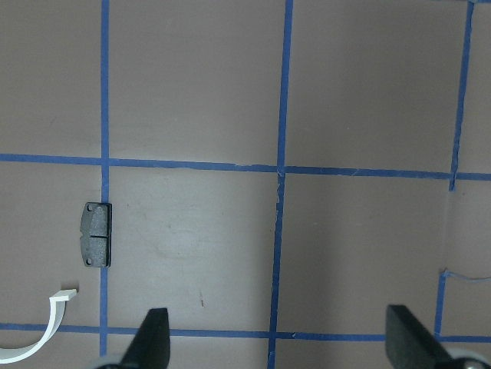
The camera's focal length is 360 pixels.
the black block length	4 in.
